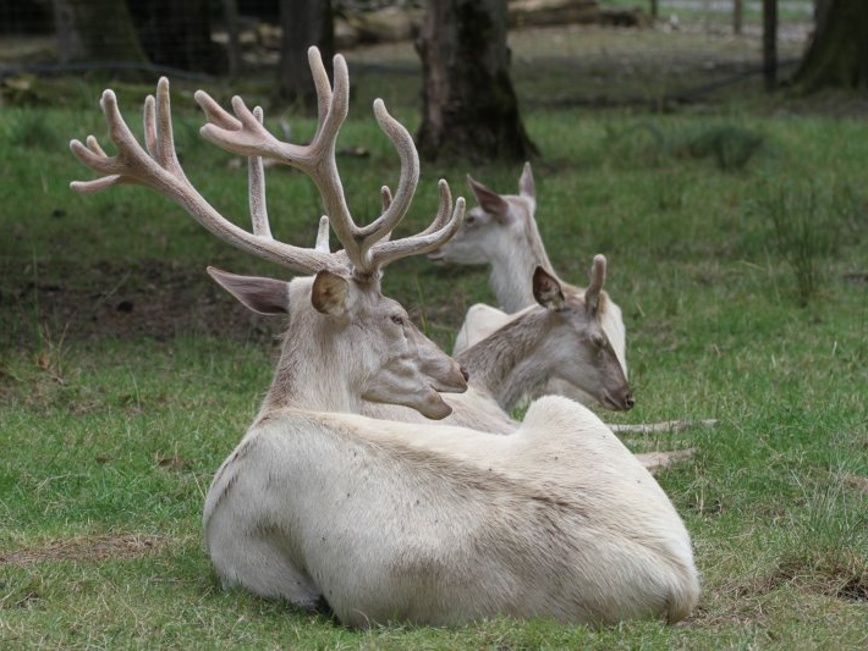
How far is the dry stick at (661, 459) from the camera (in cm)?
1204.7
